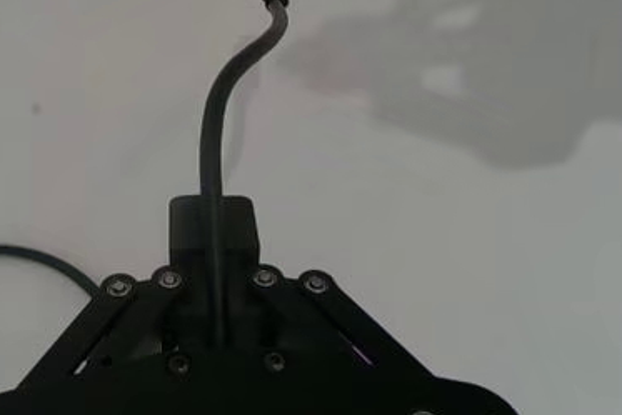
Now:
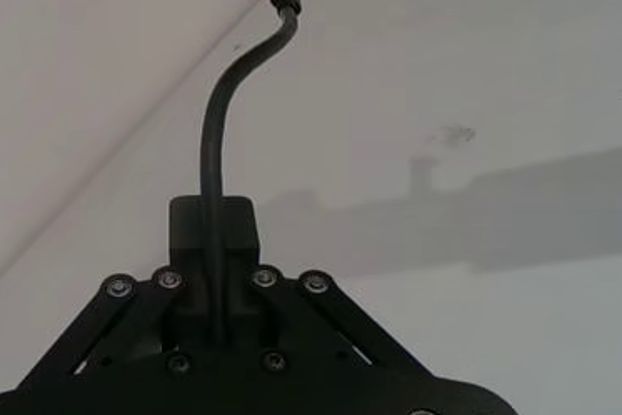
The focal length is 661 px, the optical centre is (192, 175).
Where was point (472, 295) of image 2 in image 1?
[382, 181]
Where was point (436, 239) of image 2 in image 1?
[347, 99]
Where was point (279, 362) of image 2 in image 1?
on the gripper
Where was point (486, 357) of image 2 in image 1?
[388, 264]
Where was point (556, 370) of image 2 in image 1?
[466, 291]
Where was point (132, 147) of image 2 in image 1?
out of view
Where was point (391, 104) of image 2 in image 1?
out of view
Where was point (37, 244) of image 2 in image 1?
out of view
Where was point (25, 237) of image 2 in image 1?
out of view
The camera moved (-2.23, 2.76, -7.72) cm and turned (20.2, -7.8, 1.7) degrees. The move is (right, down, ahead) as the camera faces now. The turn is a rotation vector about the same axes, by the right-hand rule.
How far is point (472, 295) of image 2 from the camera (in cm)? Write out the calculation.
Match in image 1: (382, 181)
Lens distortion: small
Corrected for the turn = (382, 181) rotated by (-20.2, 7.8, -1.7) degrees = (506, 424)
Shift in y = 424 − 295 = 129 px
Pixels from centre = 424 − 175 = 249 px
Depth = (focal length × move down − pixels from centre × move ahead) / shift = (661 × 2.76 − 249 × (-7.72)) / 129 = (1824.36 − (-1922.28)) / 129 = 3746.64 / 129 = 29.0 cm
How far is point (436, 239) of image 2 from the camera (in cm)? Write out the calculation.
Match in image 1: (347, 99)
Lens distortion: small
Corrected for the turn = (347, 99) rotated by (-20.2, 7.8, -1.7) degrees = (452, 331)
Shift in y = 331 − 239 = 92 px
Pixels from centre = 331 − 175 = 156 px
Depth = (focal length × move down − pixels from centre × move ahead) / shift = (661 × 2.76 − 156 × (-7.72)) / 92 = (1824.36 − (-1204.32)) / 92 = 3028.68 / 92 = 32.9 cm
